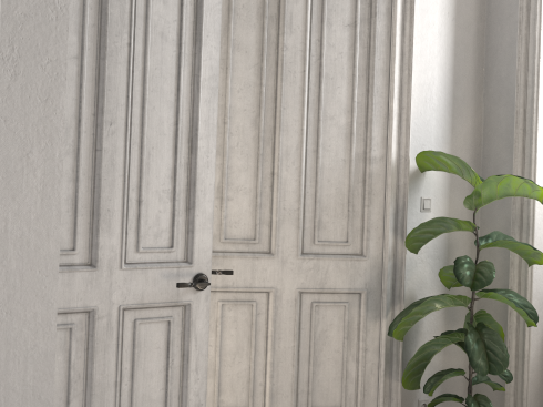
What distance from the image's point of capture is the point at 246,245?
5021 mm

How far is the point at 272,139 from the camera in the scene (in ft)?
16.5

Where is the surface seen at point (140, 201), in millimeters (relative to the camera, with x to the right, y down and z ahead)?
(-576, -9, 4289)

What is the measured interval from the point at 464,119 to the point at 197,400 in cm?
218

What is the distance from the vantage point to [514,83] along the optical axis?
5.42 meters

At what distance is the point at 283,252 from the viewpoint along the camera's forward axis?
16.6 feet

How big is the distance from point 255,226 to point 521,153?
4.93 feet

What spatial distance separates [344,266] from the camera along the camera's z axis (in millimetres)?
5141

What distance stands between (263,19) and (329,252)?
124 cm

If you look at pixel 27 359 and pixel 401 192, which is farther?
pixel 401 192

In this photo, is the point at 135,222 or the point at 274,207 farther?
the point at 274,207

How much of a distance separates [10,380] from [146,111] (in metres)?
1.27

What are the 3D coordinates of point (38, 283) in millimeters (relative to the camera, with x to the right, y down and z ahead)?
(-951, 327, 3973)

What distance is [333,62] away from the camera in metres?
5.09

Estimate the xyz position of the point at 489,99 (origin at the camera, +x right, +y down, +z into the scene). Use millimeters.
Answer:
(1203, -582, 5556)

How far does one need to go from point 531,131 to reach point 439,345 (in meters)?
1.24

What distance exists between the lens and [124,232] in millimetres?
4228

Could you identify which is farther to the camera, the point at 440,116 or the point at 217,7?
the point at 440,116

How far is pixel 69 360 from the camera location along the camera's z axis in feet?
13.6

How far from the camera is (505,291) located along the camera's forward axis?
5.05 metres

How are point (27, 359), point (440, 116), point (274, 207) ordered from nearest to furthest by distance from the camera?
point (27, 359)
point (274, 207)
point (440, 116)

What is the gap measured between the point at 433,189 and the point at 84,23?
7.29ft

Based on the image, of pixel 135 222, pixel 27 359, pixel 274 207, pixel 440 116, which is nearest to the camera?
pixel 27 359
